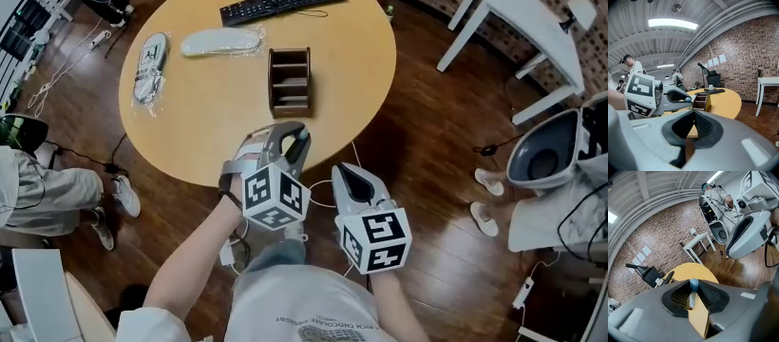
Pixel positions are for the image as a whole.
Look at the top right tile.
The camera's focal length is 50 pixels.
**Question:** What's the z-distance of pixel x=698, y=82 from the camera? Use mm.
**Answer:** 2945 mm

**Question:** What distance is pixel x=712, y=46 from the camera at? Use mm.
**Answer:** 1595 mm

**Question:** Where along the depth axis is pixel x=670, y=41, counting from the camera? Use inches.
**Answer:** 70.6 in

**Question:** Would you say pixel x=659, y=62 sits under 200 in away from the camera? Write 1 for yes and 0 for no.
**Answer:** 1

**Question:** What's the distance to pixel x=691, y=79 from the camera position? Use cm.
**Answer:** 352.4 cm

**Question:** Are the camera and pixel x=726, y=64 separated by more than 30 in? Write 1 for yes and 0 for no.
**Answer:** 1

